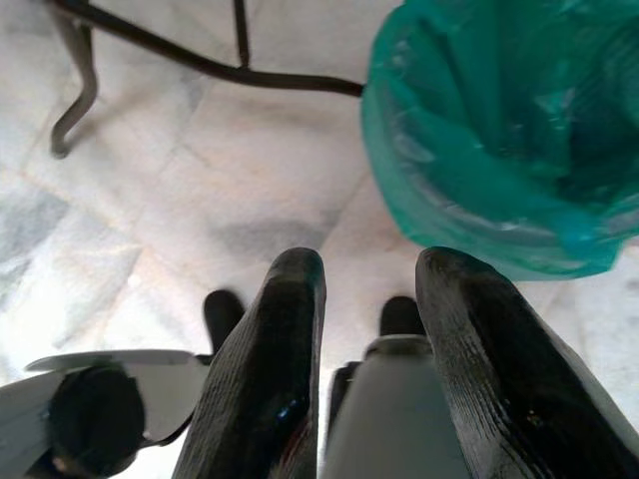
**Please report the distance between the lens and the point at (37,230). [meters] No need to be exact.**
0.76

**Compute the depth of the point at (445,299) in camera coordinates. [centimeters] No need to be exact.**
8

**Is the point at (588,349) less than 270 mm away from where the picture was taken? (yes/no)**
No.

